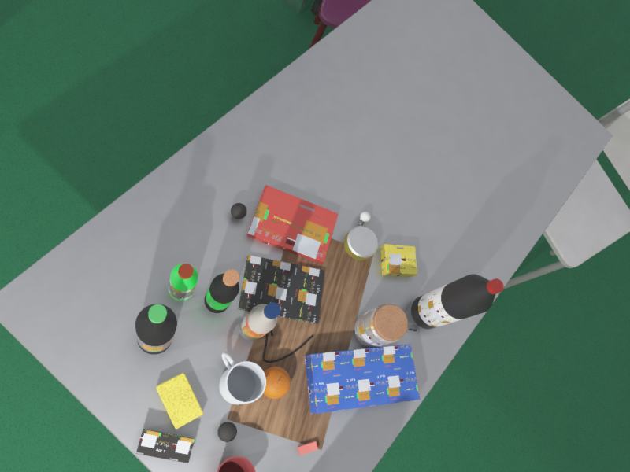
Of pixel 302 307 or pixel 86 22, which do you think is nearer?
pixel 302 307

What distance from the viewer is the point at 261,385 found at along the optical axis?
1.152 m

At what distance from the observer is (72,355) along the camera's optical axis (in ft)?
3.710

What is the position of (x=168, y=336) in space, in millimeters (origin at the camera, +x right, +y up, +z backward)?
(-275, -188, -1009)

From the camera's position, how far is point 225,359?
46.52 inches

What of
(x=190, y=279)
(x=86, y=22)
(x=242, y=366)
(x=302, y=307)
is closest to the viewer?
(x=190, y=279)

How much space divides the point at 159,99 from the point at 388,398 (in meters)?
1.542

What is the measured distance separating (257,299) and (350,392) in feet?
0.996

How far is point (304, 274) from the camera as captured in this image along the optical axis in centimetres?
132.2

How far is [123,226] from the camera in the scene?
48.97 inches

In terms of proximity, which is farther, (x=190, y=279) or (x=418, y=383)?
(x=418, y=383)

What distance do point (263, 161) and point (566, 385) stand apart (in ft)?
5.691

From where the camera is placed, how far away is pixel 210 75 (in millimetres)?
2282

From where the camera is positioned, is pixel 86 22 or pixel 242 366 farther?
pixel 86 22

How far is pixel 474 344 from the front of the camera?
2.248m

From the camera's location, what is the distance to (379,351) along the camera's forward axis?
50.06 inches

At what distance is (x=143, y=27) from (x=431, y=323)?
1754 millimetres

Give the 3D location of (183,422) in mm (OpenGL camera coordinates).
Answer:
(-274, -388, -1119)

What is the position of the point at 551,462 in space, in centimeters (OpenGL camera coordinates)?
(95.8, -91.7, -218.4)

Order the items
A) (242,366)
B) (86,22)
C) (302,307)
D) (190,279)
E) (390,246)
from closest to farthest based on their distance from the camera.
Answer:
(190,279) < (242,366) < (302,307) < (390,246) < (86,22)

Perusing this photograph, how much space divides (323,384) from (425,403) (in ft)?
3.412

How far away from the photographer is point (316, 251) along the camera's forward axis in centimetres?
133.8

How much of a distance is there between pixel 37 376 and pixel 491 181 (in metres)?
1.563
